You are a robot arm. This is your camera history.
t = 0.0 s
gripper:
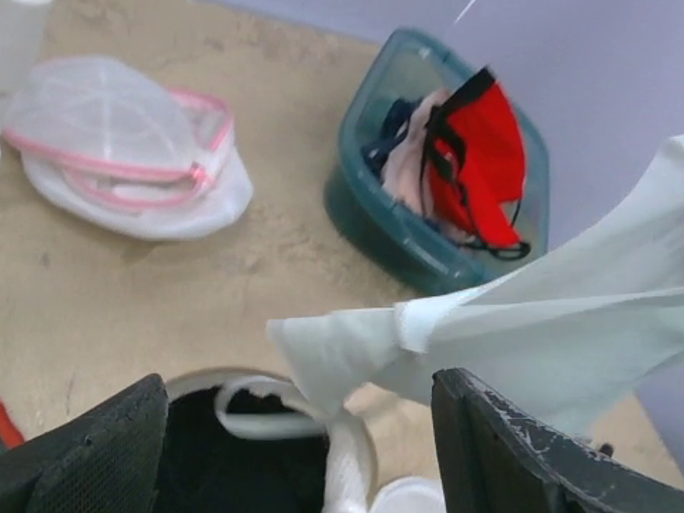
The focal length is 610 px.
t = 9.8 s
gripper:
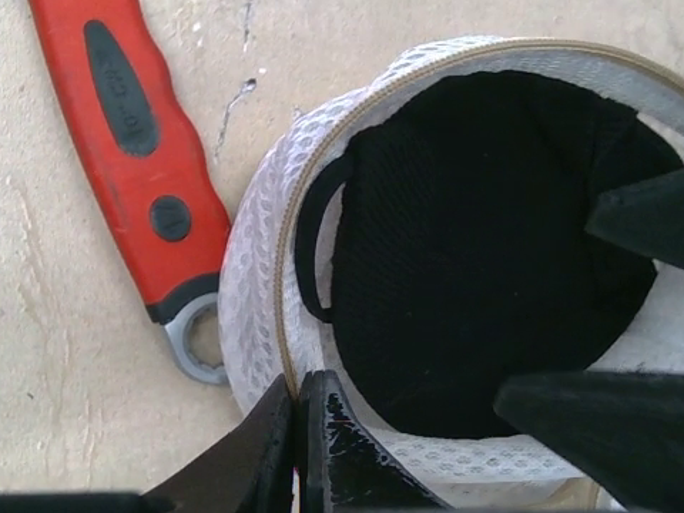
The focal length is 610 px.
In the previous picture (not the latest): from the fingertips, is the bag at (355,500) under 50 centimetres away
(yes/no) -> yes
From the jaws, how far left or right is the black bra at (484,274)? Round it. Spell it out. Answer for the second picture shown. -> five centimetres right
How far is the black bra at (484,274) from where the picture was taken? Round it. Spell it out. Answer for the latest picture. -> eighteen centimetres
